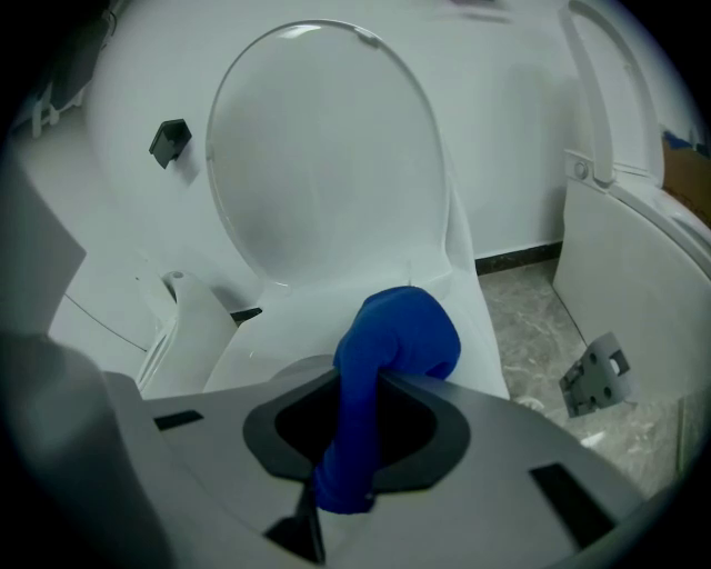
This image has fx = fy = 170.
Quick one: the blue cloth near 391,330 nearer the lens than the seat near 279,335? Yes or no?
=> Yes.
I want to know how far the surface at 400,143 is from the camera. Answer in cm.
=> 14.3 centimetres.
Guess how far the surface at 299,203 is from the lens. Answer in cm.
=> 20.6 centimetres.
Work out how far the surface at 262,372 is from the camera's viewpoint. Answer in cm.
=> 19.7 centimetres.
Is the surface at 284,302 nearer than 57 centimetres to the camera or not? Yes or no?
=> Yes.
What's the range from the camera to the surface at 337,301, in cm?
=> 21.2 centimetres.
